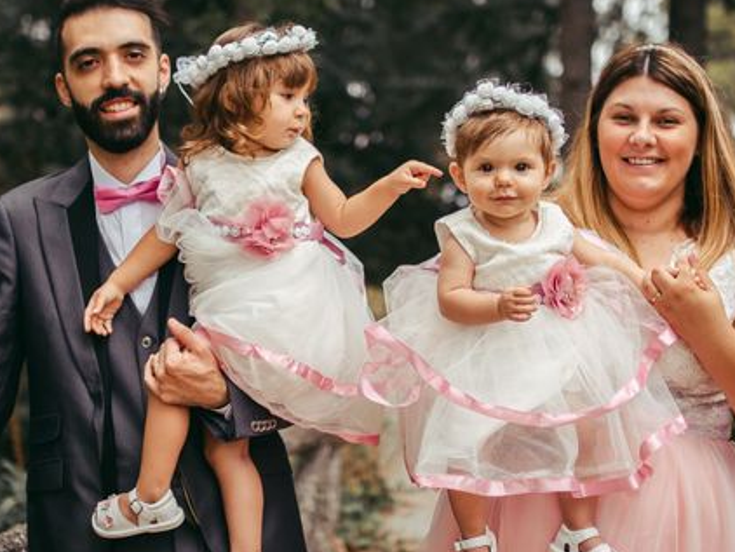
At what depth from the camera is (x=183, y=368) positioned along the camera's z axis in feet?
8.13

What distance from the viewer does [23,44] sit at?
49.1ft

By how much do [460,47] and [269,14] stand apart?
870cm

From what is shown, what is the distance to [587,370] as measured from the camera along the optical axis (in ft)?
8.05

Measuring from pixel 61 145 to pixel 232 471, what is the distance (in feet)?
40.5

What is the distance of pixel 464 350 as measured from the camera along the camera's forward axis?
2492mm

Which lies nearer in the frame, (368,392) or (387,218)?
(368,392)

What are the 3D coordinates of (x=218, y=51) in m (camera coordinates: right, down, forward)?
(-0.33, -0.50, 2.62)

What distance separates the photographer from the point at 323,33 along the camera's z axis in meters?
14.7

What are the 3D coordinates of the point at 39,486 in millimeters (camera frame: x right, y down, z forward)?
(-744, 478, 2630)

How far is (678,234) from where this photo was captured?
2.83 metres

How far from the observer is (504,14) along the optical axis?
37.6ft

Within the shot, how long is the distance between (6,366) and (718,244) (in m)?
1.66

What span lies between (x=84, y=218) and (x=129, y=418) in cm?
50

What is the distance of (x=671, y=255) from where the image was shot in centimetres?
276

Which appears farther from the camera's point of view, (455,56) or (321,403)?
(455,56)

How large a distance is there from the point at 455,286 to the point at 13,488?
4.58 meters

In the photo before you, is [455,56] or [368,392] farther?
[455,56]

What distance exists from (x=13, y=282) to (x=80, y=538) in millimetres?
600

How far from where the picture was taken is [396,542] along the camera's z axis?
7.24m

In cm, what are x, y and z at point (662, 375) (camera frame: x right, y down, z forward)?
(67, 22, 267)
